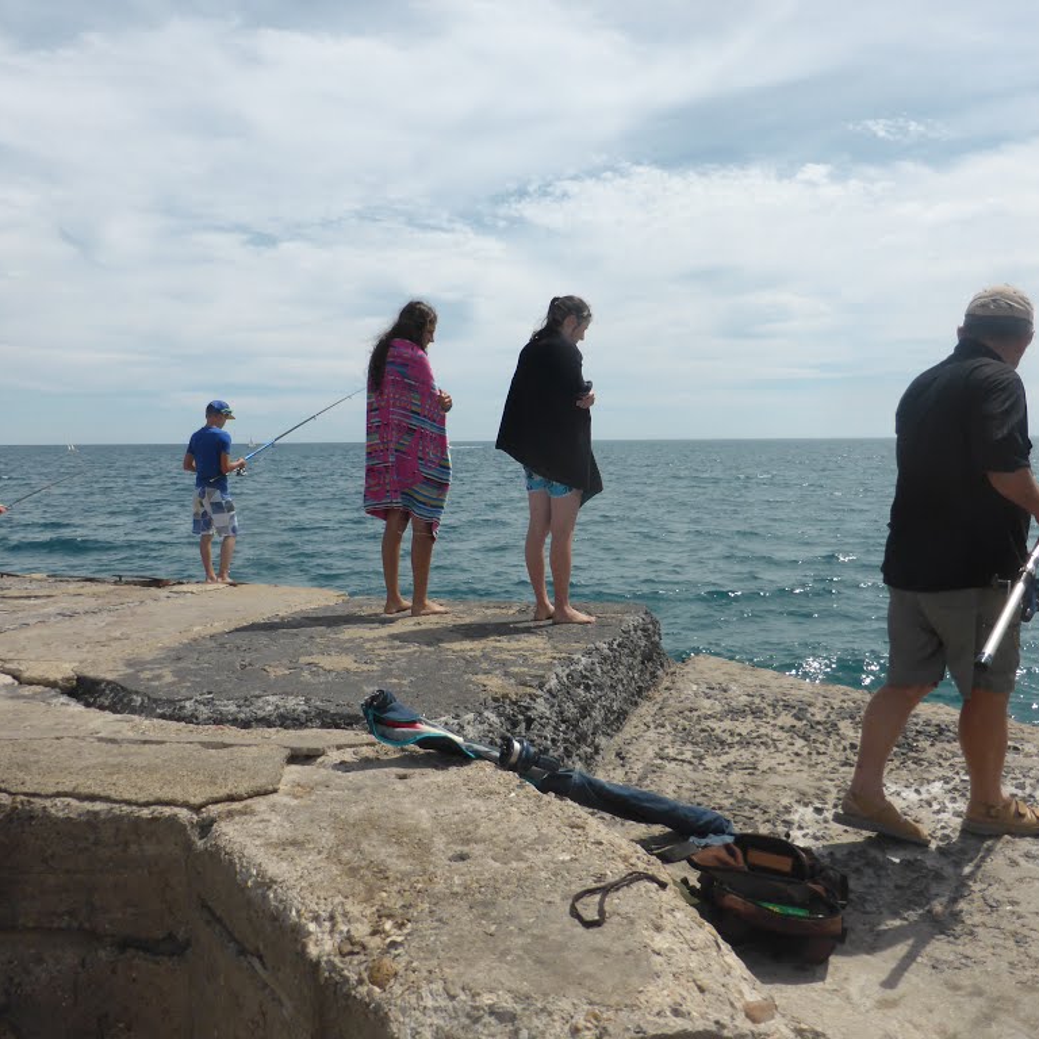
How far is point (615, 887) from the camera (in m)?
1.807
